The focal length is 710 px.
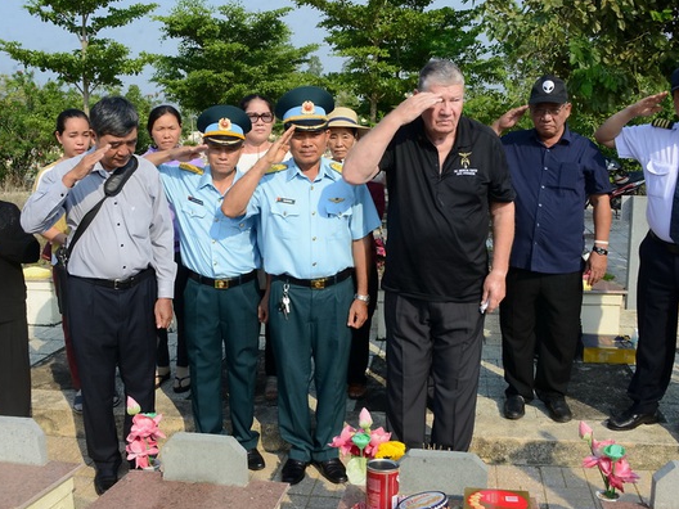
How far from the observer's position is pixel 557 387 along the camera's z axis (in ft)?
13.7

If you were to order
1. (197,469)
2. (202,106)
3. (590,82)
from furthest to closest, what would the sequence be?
(202,106)
(590,82)
(197,469)

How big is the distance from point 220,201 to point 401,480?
1.79 meters

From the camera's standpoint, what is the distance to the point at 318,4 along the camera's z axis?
23765mm

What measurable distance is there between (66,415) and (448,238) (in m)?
2.88

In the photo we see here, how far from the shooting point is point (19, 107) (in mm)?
21043

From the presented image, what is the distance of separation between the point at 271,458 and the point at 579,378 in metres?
2.13

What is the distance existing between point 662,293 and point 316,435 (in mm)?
2027

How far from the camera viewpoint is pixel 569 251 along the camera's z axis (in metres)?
3.96

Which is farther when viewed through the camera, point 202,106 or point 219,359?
point 202,106

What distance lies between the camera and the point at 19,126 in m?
19.2

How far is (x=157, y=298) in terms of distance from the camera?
3.77m

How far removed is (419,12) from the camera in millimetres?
23555

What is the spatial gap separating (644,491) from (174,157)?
10.3 feet

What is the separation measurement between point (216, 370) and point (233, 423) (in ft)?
1.01

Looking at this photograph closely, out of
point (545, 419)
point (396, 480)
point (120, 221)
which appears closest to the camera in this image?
point (396, 480)

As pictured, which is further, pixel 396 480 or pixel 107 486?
pixel 107 486

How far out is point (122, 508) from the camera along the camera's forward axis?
8.92 feet

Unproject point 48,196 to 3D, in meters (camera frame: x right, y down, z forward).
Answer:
(-1.38, -0.28, 3.37)

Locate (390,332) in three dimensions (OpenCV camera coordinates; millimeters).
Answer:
(253, 387, 3514)

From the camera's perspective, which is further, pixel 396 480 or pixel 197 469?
pixel 197 469

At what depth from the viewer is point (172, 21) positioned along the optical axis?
2746 centimetres

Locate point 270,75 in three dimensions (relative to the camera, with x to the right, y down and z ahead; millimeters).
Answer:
(-2851, -7437, 29272)
